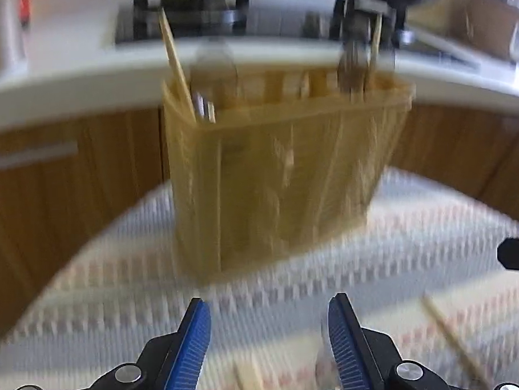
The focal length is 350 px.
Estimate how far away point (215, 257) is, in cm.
25.5
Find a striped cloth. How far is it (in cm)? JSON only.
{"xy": [421, 275], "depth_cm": 30.9}
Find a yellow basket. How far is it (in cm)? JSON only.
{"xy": [285, 172], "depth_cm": 22.8}
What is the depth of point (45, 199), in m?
0.39
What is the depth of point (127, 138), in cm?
38.5
